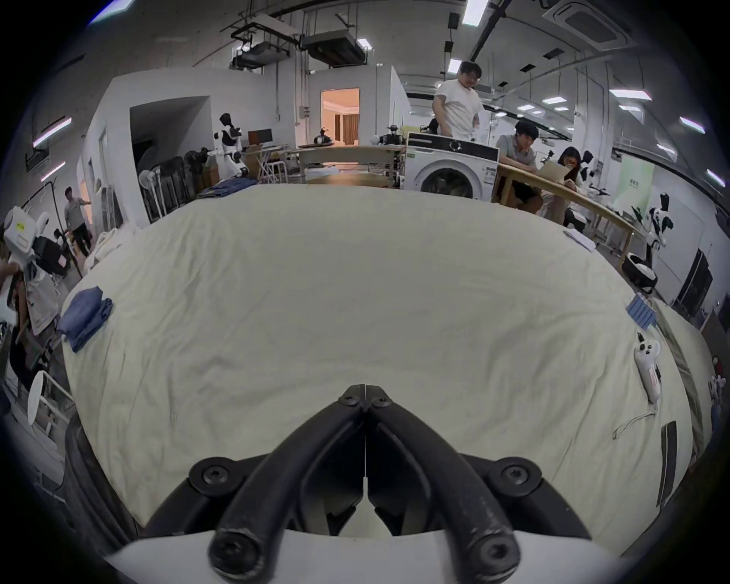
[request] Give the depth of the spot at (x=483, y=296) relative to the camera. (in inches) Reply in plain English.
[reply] Relative to the camera, the spot at (x=483, y=296) sits at a depth of 11.9 in.
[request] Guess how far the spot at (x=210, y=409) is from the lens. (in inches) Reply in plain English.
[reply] The spot at (x=210, y=409) is at a depth of 6.3 in.
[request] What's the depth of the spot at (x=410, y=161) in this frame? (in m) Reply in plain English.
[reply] From the lens, the spot at (x=410, y=161) is about 1.165 m away.
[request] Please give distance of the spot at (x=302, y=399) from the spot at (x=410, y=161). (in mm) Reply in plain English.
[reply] The vector from the spot at (x=302, y=399) to the spot at (x=410, y=161) has a length of 1385 mm.
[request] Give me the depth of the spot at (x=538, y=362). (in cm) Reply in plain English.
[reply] The spot at (x=538, y=362) is at a depth of 20.4 cm.
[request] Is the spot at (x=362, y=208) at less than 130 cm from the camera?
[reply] Yes.
